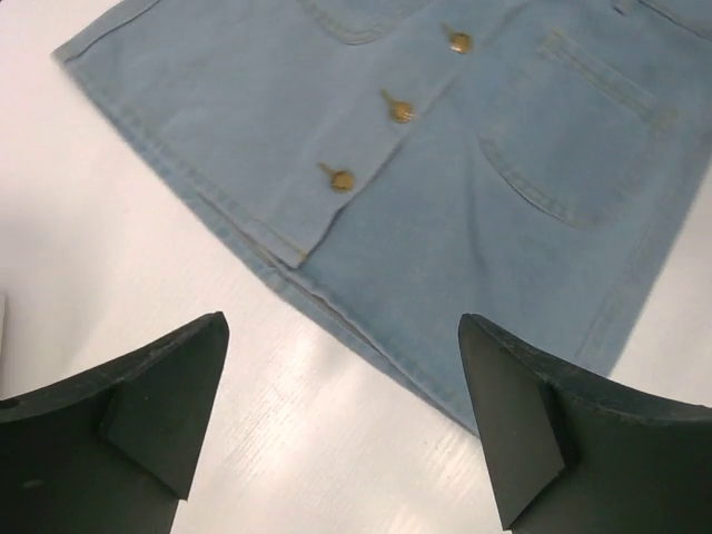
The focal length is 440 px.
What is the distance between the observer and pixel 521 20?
0.34 metres

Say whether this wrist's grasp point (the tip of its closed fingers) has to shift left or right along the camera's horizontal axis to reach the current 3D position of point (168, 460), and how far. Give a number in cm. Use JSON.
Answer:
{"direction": "left", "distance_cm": 4.0}

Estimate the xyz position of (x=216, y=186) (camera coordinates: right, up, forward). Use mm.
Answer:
(-112, 68, 341)

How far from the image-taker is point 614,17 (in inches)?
13.01

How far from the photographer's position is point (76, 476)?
0.07 meters

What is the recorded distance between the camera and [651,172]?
0.32 meters

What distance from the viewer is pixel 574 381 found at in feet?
0.28

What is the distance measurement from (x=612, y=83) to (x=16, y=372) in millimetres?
513

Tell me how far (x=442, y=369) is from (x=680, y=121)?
258mm

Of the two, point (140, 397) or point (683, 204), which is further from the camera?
point (683, 204)

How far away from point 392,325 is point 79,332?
0.807 feet

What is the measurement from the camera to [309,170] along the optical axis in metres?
0.33

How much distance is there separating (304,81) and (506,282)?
0.22 metres

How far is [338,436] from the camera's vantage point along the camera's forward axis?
1.057 feet

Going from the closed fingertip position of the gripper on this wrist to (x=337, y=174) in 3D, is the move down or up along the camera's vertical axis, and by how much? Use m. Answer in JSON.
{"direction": "up", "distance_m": 0.091}

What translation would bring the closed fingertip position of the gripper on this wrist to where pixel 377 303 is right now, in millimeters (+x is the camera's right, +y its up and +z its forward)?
(20, -6, 177)

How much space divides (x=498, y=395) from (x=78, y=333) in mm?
346

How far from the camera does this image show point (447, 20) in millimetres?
335

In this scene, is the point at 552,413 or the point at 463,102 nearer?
the point at 552,413

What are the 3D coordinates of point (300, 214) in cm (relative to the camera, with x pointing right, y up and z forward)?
(-4.4, 4.5, 33.0)

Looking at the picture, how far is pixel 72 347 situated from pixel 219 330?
10.49 inches

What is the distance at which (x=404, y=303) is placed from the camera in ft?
1.06

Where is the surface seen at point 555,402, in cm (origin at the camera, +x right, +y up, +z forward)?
(3.5, -2.3, 7.8)

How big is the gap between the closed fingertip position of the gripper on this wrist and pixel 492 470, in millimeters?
65
